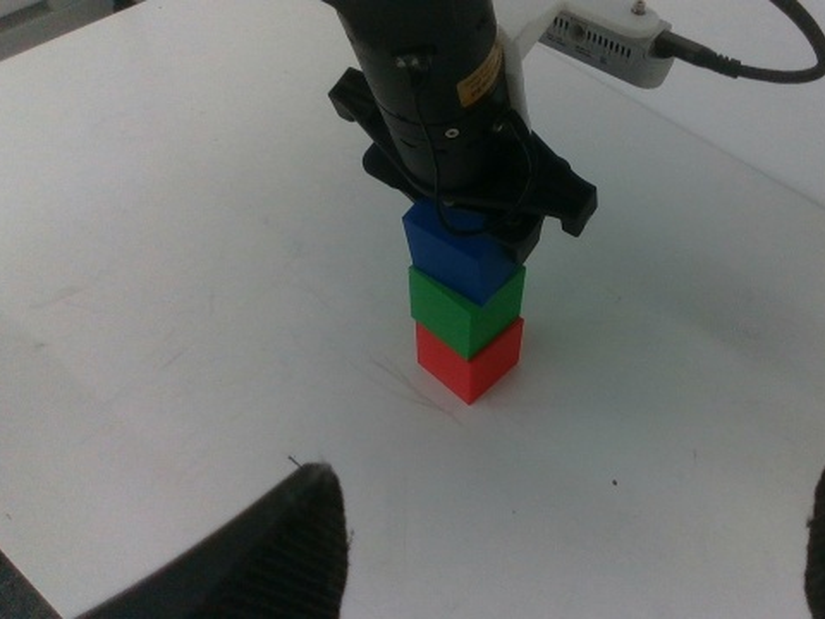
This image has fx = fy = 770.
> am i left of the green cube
Nope
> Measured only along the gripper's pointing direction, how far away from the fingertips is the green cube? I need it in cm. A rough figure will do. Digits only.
32
